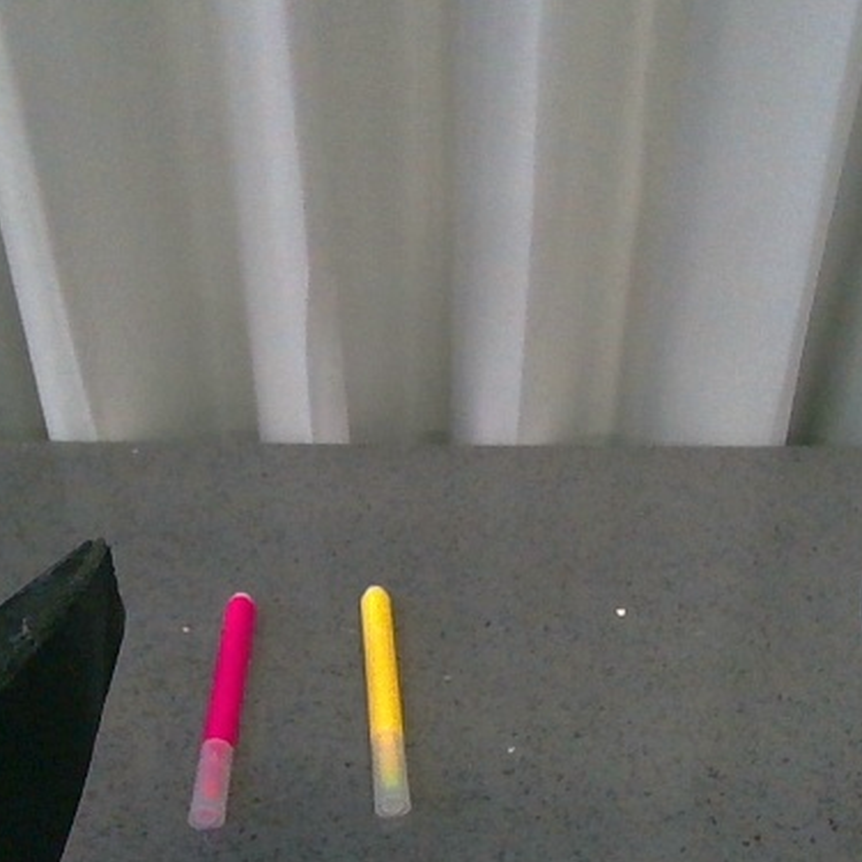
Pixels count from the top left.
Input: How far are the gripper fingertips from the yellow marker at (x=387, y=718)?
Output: Approximately 367 mm.
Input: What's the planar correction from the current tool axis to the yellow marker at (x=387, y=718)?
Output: 17 mm left and 294 mm down.
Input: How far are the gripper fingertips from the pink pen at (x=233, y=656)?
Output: Approximately 402 mm.
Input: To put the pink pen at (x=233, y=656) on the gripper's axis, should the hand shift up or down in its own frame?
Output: Down.
